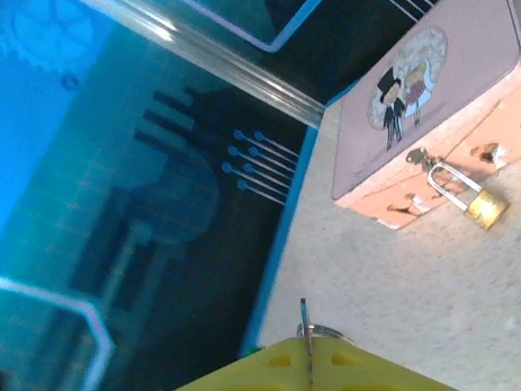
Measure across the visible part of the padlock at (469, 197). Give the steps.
True size ≈ 7.3 cm
Opposite edges: (429, 170), (498, 217)
Size in pixels = √((498 − 429)² + (217 − 170)²) = 83 px
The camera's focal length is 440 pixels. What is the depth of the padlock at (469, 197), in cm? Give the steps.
Depth = focal length × true size ÷ size in pixels = 440 × 7.3 ÷ 83 = 38.7 cm
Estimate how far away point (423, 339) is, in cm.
40.5
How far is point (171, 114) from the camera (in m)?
0.800
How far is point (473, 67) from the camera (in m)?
0.364
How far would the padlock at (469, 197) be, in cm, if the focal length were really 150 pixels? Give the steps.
Depth = focal length × true size ÷ size in pixels = 150 × 7.3 ÷ 83 = 13.2 cm
